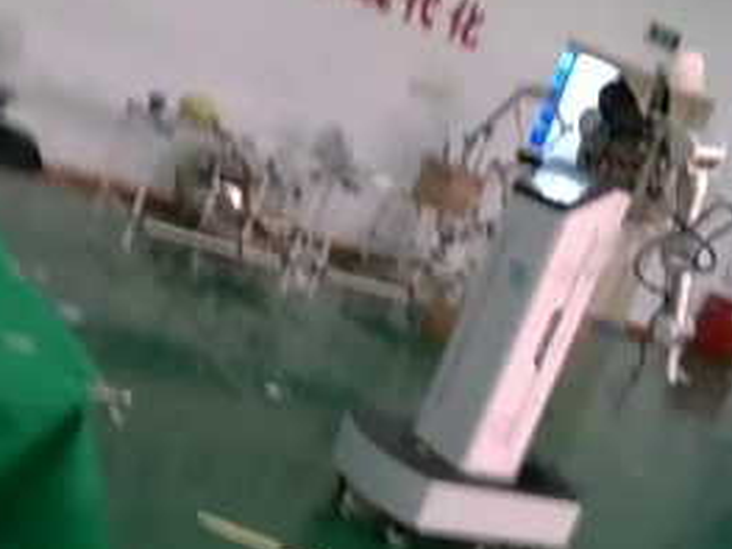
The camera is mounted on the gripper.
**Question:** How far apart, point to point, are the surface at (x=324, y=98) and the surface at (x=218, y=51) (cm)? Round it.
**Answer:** About 87 centimeters

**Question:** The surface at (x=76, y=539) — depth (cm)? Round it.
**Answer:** About 150 centimeters

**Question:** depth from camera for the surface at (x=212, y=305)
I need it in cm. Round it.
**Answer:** About 542 centimeters

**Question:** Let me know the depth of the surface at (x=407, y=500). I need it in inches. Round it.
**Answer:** About 124 inches

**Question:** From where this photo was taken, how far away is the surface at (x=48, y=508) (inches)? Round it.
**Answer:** About 58 inches

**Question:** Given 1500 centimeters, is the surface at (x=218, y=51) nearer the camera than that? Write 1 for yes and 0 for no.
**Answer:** 1

